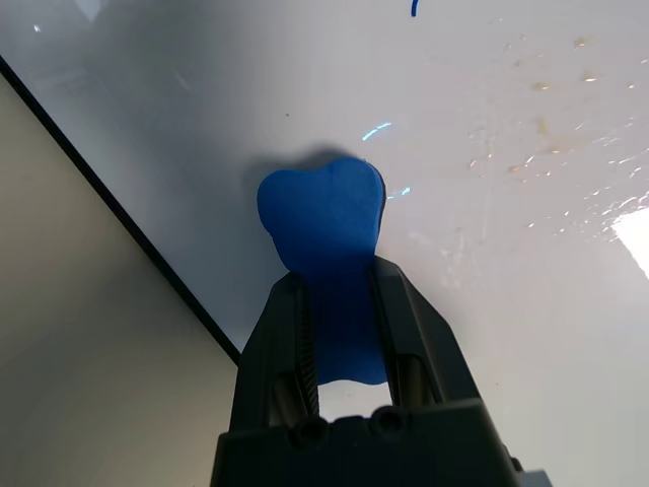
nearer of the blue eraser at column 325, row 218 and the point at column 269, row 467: The point at column 269, row 467
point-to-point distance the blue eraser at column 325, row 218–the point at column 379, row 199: 19 millimetres
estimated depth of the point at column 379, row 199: 129 millimetres
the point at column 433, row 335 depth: 94 millimetres
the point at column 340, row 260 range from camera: 128 millimetres
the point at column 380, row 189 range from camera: 131 millimetres
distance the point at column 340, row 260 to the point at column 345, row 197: 20 millimetres
